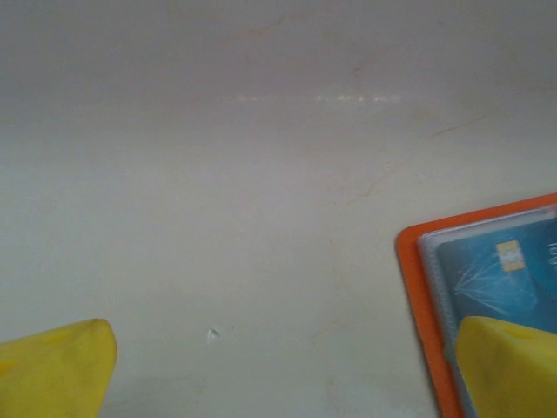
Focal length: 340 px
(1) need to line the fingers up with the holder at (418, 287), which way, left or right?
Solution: Right
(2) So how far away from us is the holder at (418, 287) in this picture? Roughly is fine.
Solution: Roughly 0.14 m
